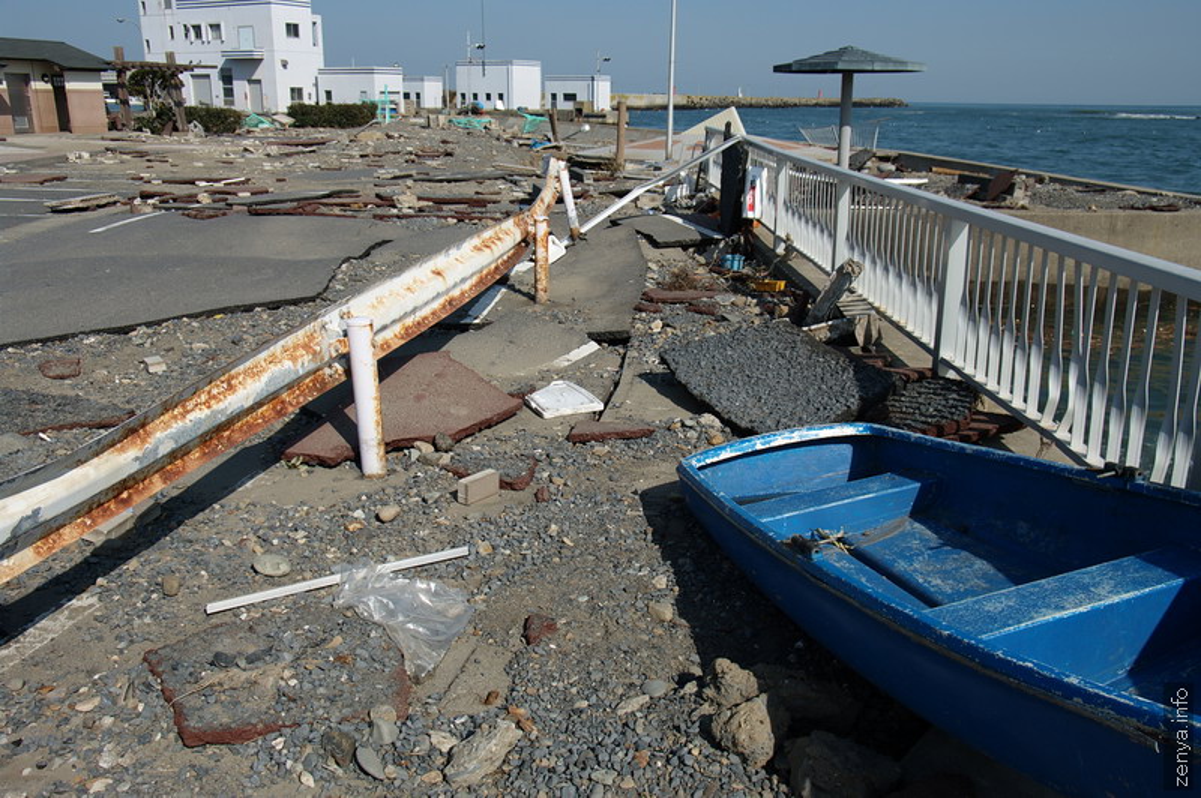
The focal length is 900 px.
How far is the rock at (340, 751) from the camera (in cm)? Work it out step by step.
Edge pixels: (340, 730), (340, 767)
True size ≈ 13.1 cm
Apparent size = 767 - 730 = 37 px
Depth = focal length * true size / apparent size = 900 * 13.1 / 37 = 318.6 cm
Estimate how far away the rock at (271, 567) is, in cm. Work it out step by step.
Edge pixels: (251, 562), (291, 568)
True size ≈ 19.3 cm
Apparent size = sqrt((291 - 251)^2 + (568 - 562)^2) = 40 px
Depth = focal length * true size / apparent size = 900 * 19.3 / 40 = 434.2 cm
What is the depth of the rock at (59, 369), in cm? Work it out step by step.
Edge pixels: (38, 370), (81, 366)
True size ≈ 32.6 cm
Apparent size = sqrt((81 - 38)^2 + (370 - 366)^2) = 43 px
Depth = focal length * true size / apparent size = 900 * 32.6 / 43 = 682.3 cm
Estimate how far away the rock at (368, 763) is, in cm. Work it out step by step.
Edge pixels: (357, 747), (384, 779)
True size ≈ 14.7 cm
Apparent size = sqrt((384 - 357)^2 + (779 - 747)^2) = 42 px
Depth = focal length * true size / apparent size = 900 * 14.7 / 42 = 315.0 cm
